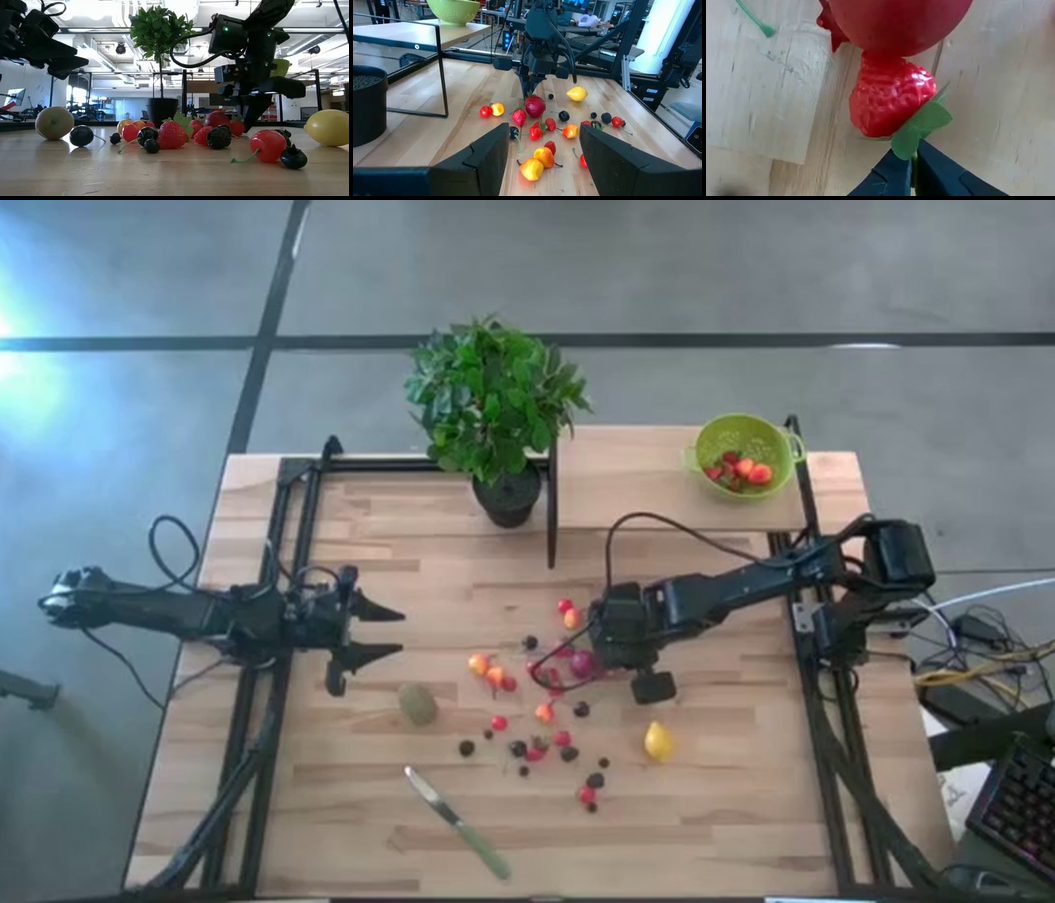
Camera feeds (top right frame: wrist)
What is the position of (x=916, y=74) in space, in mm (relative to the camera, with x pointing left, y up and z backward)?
(-13, 8, -91)

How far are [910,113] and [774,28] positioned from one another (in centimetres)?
6.4

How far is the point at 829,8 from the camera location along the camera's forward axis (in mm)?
105

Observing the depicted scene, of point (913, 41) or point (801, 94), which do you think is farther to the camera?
point (801, 94)

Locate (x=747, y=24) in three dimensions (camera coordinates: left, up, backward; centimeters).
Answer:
(5.2, 2.9, -10.4)

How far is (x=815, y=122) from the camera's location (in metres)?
0.109

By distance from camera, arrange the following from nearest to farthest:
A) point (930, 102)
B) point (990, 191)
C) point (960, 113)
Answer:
point (990, 191) < point (930, 102) < point (960, 113)

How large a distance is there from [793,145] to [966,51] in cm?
8.4

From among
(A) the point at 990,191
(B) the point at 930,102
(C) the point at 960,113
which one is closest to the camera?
(A) the point at 990,191

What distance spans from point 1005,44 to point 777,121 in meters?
0.103

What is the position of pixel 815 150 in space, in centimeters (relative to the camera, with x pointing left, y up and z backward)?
(2.8, -2.3, -11.1)

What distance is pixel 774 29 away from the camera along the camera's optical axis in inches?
4.13

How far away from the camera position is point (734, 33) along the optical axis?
10.4 centimetres

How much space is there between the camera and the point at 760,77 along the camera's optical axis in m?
0.106

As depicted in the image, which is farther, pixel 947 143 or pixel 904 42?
pixel 947 143

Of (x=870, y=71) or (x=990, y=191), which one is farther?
(x=870, y=71)

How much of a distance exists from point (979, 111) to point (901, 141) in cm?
4.4

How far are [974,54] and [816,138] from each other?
77mm

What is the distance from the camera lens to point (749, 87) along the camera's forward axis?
0.106 metres

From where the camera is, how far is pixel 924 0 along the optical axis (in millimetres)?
67

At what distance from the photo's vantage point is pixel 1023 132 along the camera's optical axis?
116 mm

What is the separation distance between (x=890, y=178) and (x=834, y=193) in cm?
5.3

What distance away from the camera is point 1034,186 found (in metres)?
0.119
